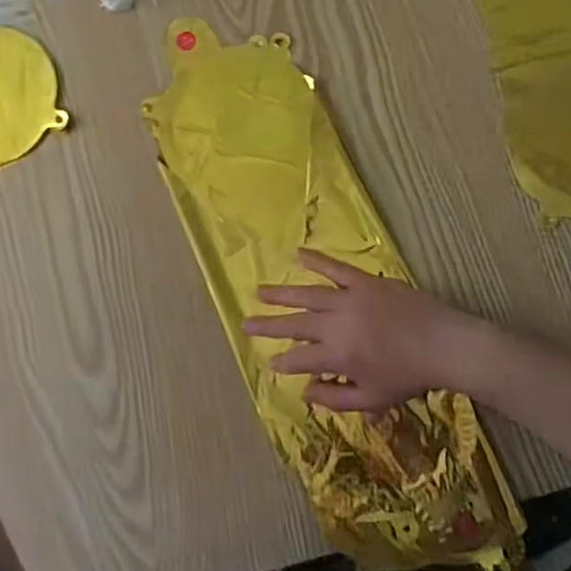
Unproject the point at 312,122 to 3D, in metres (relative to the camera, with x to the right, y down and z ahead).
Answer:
(0.020, -0.119, 0.428)

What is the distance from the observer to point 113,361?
43.8 centimetres

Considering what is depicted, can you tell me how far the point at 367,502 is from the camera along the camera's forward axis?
40.5cm

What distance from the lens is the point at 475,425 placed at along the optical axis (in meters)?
0.41

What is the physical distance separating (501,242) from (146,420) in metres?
0.28

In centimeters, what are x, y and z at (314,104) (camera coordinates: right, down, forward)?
(2.1, -13.3, 43.1)

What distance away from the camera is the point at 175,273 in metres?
0.44

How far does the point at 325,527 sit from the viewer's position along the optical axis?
16.19 inches

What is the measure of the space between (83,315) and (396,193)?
0.814 feet

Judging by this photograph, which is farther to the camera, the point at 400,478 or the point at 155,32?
the point at 155,32

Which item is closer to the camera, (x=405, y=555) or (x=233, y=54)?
(x=405, y=555)

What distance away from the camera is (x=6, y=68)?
46.5cm

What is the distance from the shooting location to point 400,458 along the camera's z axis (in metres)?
0.40

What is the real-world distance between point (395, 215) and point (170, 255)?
0.549 ft

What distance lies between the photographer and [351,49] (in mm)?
439

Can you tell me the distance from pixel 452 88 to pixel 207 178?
0.19 metres

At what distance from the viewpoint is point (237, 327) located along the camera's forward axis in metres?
0.42

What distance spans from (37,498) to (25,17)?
1.209 feet

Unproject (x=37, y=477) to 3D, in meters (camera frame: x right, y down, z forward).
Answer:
(-0.179, 0.139, 0.436)

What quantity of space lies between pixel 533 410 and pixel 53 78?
426 mm

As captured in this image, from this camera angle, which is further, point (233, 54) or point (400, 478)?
point (233, 54)
